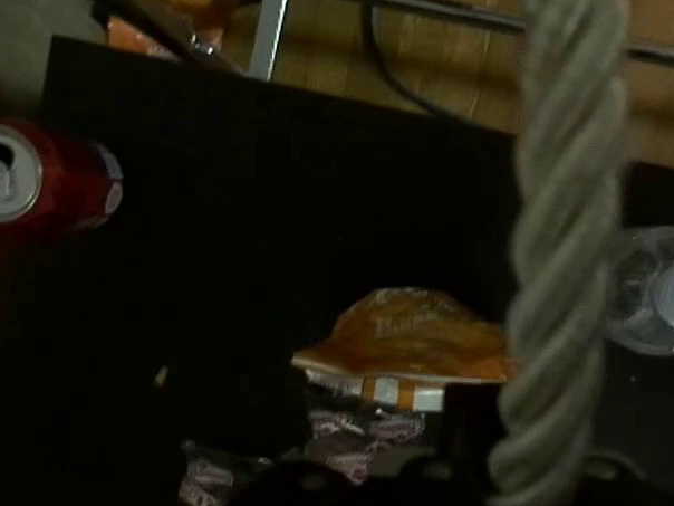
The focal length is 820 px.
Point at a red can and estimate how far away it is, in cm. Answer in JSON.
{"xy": [35, 181], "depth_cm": 45.9}
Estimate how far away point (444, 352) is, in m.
0.47
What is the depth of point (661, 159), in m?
0.95
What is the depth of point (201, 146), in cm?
56.3
